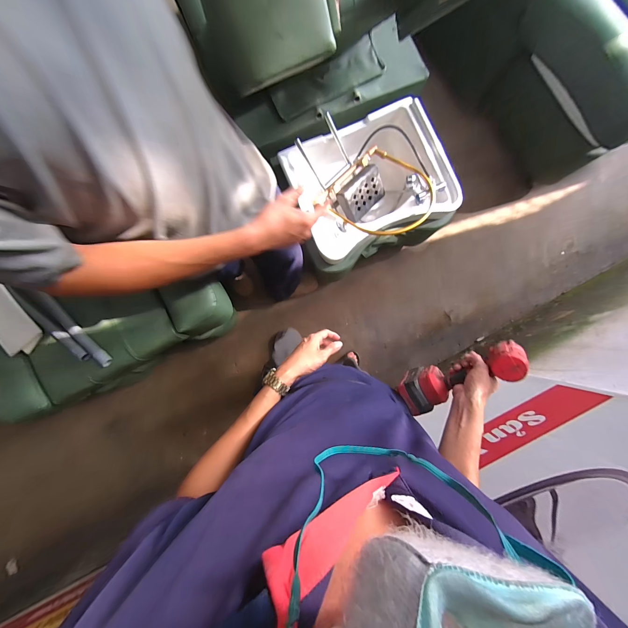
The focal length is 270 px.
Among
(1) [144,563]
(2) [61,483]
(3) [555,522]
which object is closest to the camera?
(1) [144,563]

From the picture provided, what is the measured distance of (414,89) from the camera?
1.129 meters

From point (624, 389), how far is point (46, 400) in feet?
5.269

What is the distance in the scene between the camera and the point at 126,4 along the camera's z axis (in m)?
0.266

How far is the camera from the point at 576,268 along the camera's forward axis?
1396 millimetres

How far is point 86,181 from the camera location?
1.028ft

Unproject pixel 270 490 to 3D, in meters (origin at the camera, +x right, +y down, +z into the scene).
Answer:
(-0.036, 0.149, 0.225)

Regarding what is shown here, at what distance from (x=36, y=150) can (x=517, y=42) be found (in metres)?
1.750

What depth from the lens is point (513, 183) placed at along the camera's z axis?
1.497 m

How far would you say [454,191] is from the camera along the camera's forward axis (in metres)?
1.050

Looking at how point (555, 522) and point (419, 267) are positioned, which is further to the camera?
point (419, 267)

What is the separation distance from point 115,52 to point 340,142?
101.1cm

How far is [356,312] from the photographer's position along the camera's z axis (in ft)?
4.688

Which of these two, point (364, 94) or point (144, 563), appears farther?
point (364, 94)

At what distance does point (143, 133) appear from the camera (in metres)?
0.319

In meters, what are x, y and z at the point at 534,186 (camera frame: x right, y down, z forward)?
(1.179, -0.683, 1.422)

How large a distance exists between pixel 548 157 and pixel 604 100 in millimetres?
292

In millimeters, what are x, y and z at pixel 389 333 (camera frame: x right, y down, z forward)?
(405, 103, 1419)

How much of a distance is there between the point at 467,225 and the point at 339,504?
1.580m

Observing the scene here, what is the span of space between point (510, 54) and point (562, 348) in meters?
1.294

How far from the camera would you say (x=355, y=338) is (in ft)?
4.671

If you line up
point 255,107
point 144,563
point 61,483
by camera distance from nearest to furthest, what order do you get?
point 144,563, point 255,107, point 61,483

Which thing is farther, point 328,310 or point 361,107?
point 328,310
